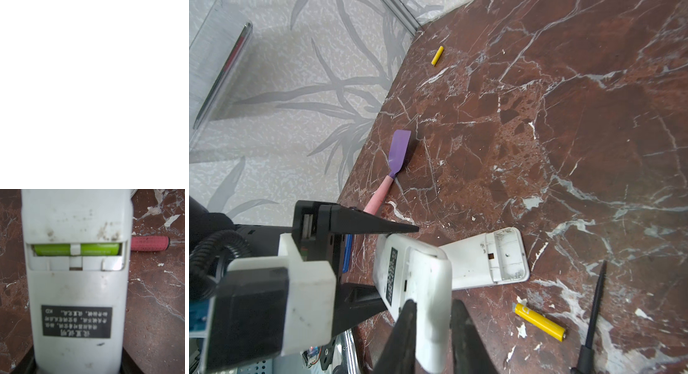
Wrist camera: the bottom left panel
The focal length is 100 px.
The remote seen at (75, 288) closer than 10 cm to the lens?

Yes.

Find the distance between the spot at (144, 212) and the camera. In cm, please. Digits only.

20.1

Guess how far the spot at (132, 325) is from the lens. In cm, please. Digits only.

17.8

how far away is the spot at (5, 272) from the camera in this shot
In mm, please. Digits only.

217

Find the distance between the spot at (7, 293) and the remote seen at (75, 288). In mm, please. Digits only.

243

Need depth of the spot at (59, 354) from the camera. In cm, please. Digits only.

5.6

